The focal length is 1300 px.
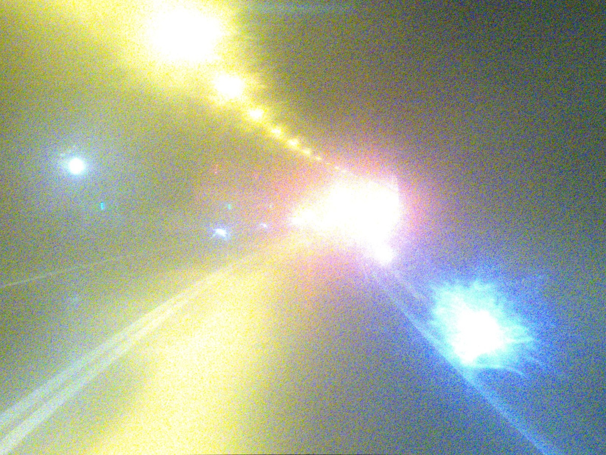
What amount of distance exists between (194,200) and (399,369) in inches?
2138

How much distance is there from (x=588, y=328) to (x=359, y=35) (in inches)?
562

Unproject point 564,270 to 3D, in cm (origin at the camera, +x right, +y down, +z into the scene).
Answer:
(334, 55, 1661)

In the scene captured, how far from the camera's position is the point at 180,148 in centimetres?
6618

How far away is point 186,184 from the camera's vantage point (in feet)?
217

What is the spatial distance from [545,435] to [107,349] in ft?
19.9

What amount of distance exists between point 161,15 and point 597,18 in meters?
12.0

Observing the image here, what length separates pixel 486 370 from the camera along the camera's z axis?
1178 cm

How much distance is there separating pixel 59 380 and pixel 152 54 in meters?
20.6

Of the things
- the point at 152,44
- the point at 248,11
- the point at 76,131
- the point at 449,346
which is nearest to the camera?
the point at 449,346

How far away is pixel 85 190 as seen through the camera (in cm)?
4493

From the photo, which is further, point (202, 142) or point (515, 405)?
point (202, 142)

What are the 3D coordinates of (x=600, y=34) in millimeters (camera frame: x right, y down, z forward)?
(3165, -2035, 13834)

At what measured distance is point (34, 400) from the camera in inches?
391

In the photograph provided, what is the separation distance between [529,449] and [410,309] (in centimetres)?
1111

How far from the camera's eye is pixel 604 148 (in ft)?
48.7

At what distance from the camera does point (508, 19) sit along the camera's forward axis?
62.5ft

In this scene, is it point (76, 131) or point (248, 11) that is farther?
point (76, 131)

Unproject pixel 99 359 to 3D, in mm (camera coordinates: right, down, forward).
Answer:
(-1990, 1279, 12690)

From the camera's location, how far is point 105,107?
4483 centimetres

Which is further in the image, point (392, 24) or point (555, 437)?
point (392, 24)

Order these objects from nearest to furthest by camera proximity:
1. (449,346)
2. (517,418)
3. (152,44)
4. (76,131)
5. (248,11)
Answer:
(517,418), (449,346), (248,11), (152,44), (76,131)

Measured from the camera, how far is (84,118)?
1757 inches
